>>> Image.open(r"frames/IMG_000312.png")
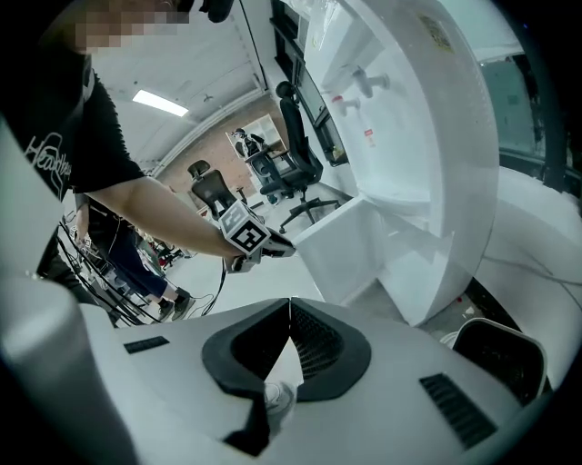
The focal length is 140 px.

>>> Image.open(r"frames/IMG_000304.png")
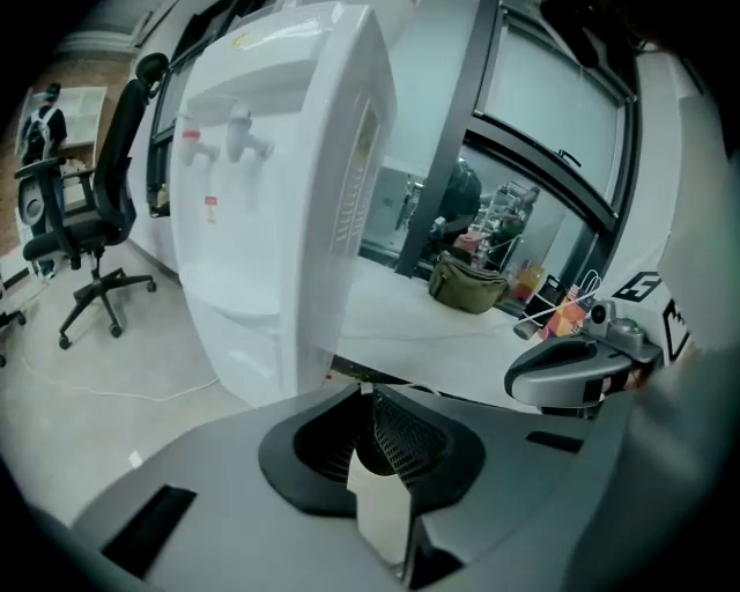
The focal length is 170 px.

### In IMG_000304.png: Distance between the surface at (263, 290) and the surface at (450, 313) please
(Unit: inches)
21.1 inches

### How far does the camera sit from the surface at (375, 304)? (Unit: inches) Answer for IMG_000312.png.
18.3 inches

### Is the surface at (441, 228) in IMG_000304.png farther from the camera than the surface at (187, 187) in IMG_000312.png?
no

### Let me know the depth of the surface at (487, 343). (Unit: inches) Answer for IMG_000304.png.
19.3 inches

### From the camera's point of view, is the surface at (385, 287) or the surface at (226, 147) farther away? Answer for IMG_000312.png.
the surface at (226, 147)

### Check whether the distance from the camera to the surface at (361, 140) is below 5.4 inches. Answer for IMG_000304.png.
no

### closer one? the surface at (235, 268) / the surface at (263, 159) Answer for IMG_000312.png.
the surface at (235, 268)

